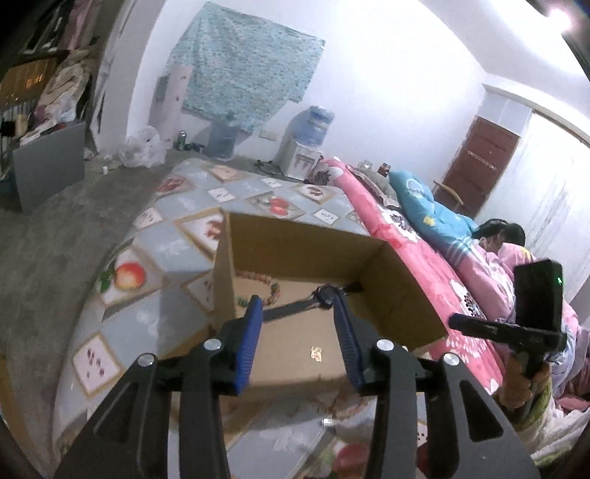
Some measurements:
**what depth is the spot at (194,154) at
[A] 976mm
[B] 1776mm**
B

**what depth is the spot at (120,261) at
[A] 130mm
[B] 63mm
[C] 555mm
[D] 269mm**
D

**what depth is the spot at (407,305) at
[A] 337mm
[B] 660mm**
A

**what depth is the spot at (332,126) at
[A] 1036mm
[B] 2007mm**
B

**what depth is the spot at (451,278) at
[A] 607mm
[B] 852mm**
A

